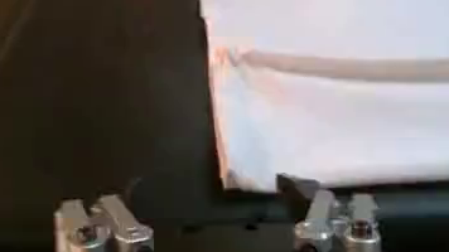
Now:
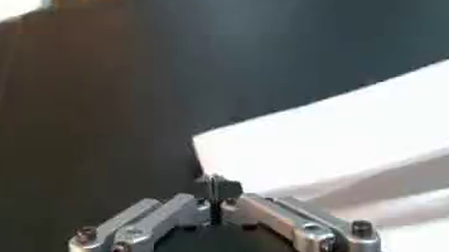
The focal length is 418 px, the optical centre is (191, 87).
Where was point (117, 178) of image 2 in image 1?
[139, 15]
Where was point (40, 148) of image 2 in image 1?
out of view
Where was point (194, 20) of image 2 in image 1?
out of view
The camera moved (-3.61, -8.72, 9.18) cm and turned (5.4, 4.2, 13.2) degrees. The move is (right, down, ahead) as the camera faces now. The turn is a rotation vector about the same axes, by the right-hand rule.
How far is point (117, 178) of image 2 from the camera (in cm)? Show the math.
Match in image 1: (139, 15)
Lens distortion: small
With the camera's turn undone = (139, 15) rotated by (-5.4, -4.2, -13.2) degrees = (98, 71)
Parallax in y = 71 - 178 = -107 px
Pixels from centre = 71 - 87 = -16 px
Depth = (focal length * move down - pixels from centre * move ahead) / parallax = (418 * (-8.72) - (-16) * 9.18) / (-107) = (-3644.96 - (-146.88)) / (-107) = -3498.08 / (-107) = 32.7 cm
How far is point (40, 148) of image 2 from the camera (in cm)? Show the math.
Match in image 1: out of view, so can't triangulate
Depth ≈ 37.3 cm
